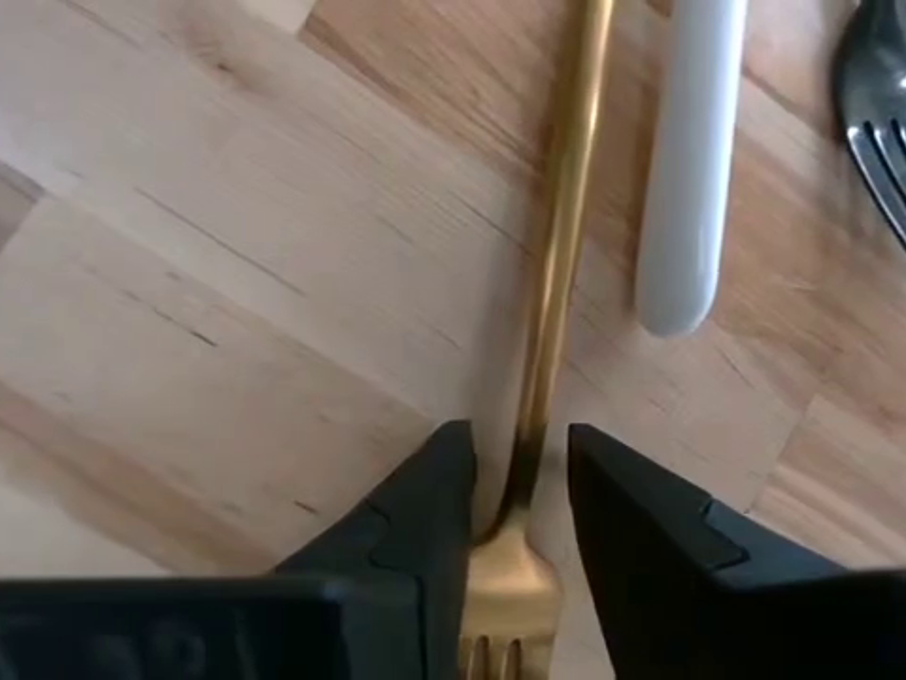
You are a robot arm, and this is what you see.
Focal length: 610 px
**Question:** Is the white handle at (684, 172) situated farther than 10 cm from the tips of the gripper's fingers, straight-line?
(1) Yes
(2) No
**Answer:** 2

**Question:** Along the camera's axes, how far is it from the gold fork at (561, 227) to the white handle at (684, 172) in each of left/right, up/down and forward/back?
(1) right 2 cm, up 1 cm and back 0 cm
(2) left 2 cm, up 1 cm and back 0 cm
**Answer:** 1

